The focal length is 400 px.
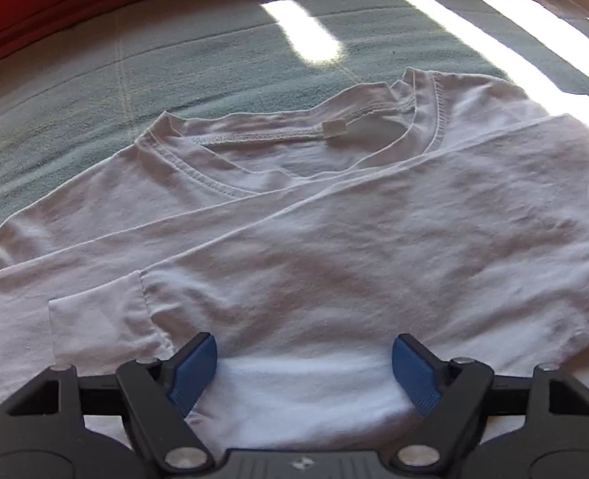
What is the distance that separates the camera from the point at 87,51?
320mm

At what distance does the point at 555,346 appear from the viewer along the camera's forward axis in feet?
0.470

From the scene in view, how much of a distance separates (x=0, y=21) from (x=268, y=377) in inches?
19.88

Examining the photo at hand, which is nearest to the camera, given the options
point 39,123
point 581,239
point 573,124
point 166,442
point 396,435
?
point 166,442

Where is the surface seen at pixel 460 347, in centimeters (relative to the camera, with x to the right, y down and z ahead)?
(6.8, 4.4, 14.8)

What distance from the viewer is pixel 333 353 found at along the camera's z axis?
0.150 m

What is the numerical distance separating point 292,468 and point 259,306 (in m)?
0.108

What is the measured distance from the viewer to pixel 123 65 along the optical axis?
29.5 centimetres

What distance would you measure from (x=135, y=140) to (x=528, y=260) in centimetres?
22.6

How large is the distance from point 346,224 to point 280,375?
0.255 ft

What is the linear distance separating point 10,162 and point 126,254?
158 mm

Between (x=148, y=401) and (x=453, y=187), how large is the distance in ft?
0.582

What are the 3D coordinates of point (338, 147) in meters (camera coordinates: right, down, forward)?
(0.025, -0.053, 0.222)

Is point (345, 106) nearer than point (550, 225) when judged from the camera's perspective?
No

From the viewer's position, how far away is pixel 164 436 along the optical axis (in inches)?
2.60

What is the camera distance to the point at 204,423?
0.441ft

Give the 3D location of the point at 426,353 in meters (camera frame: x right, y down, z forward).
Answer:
(0.044, 0.038, 0.123)

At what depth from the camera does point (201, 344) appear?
130 mm

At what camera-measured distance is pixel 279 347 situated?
0.500 ft

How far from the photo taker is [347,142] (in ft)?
0.732

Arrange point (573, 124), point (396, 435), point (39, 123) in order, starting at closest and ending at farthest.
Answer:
1. point (396, 435)
2. point (573, 124)
3. point (39, 123)

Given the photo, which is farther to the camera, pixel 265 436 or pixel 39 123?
pixel 39 123

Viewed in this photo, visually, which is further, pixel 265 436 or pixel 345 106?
pixel 345 106
